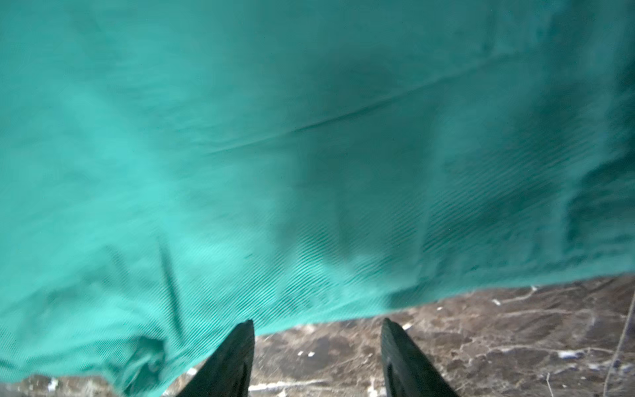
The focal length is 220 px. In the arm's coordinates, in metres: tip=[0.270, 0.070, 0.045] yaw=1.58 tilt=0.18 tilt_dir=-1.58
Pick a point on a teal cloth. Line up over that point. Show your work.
Teal cloth: at (283, 163)
Going straight down, the gripper lands at: (324, 282)
Offset right in the image ~ -0.021 m
Offset up in the image ~ 0.056 m
Image right, in the arm's axes = (cos(yaw), sin(yaw)) = (cos(1.58), sin(1.58)) = (-0.009, 1.000)
Image up, in the arm's axes = (-sin(yaw), cos(yaw)) = (-1.000, -0.009)
Move = offset right * image right + offset up * image up = -0.021 * (-0.009, 1.000) + 0.056 * (-1.000, -0.009) = (-0.056, -0.022) m
New position = tip + move = (0.270, 0.070) + (-0.056, -0.022) = (0.214, 0.048) m
Length of the move = sqrt((-0.056)**2 + (-0.022)**2) = 0.060 m
Lined up already (within 0.02 m)? 0.060 >= 0.02, so no
